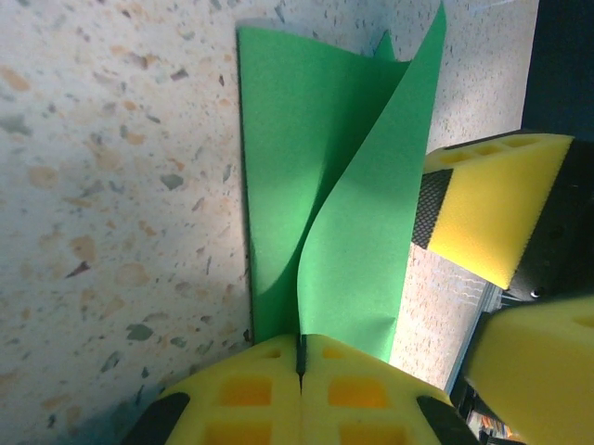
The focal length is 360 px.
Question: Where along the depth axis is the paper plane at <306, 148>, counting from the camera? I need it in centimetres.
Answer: 8.5 centimetres

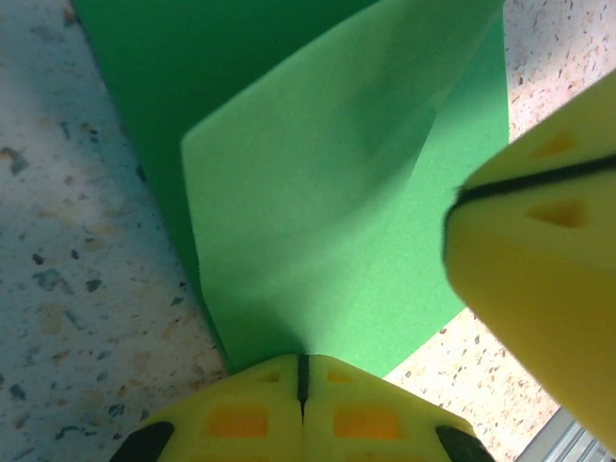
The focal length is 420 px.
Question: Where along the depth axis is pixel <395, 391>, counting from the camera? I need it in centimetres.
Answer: 7.3 centimetres

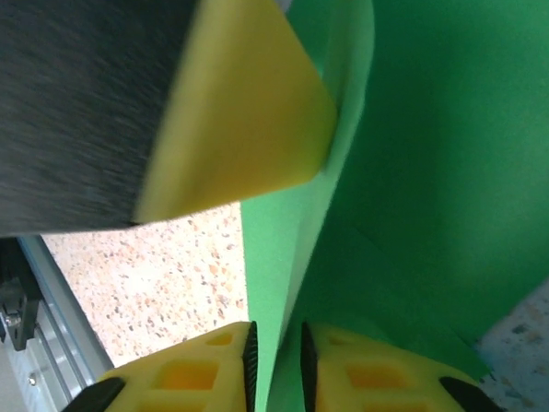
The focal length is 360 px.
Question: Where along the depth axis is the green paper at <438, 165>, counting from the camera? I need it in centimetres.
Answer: 8.5 centimetres

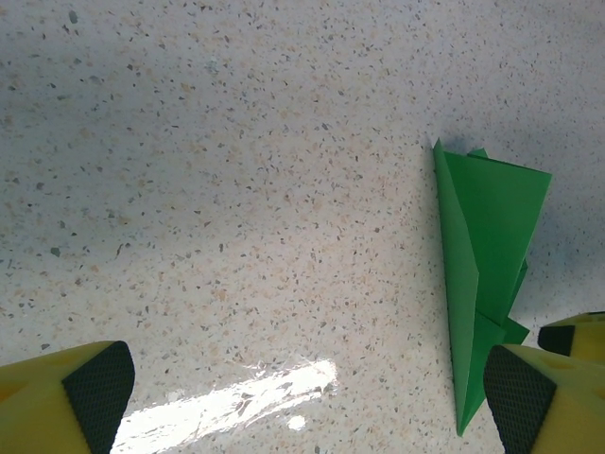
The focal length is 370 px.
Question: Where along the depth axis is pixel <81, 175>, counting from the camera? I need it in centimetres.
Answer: 16.4 centimetres

